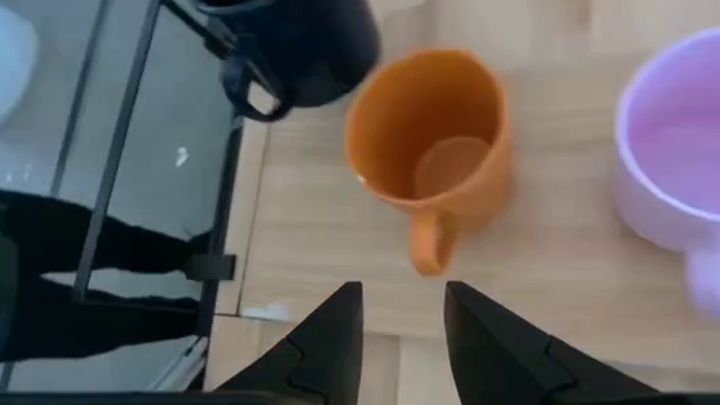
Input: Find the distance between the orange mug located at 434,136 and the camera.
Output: Looks like 30.5 cm.
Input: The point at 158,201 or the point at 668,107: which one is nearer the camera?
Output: The nearer one is the point at 668,107.
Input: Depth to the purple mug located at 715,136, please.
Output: Close to 24.1 cm.
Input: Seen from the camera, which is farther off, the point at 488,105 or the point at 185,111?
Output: The point at 185,111 is deeper.
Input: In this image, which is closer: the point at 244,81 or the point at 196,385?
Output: That would be the point at 244,81.
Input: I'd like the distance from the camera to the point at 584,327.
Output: Estimated at 25.7 cm.
